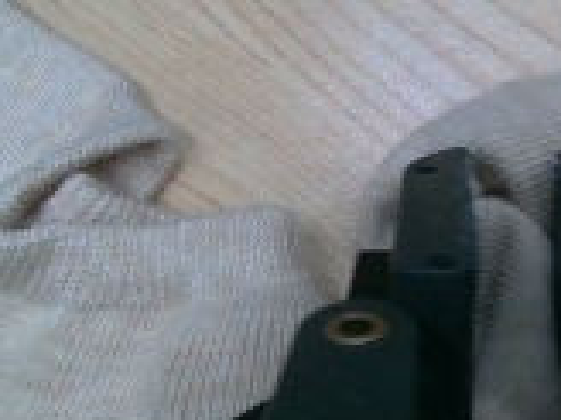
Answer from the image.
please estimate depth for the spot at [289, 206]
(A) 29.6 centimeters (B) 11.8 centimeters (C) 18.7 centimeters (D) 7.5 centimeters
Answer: (B)
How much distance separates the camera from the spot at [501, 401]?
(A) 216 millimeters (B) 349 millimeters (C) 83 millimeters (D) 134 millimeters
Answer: (C)
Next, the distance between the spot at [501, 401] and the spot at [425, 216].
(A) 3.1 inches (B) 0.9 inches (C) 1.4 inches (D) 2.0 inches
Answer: (B)
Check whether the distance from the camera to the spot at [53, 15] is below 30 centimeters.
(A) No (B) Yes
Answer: (B)
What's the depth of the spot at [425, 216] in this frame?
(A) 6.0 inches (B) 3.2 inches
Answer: (B)
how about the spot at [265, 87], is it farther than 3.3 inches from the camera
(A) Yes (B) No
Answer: (A)
